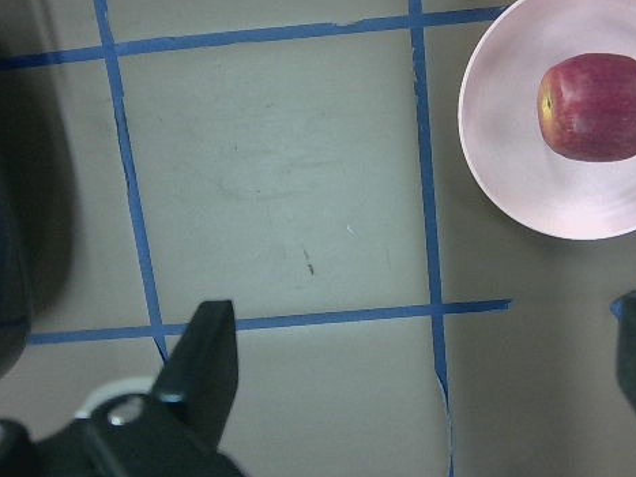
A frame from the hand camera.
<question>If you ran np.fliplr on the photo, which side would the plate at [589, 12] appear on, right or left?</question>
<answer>left</answer>
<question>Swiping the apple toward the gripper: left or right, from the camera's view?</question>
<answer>left</answer>
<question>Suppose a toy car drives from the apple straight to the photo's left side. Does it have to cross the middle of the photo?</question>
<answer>yes</answer>
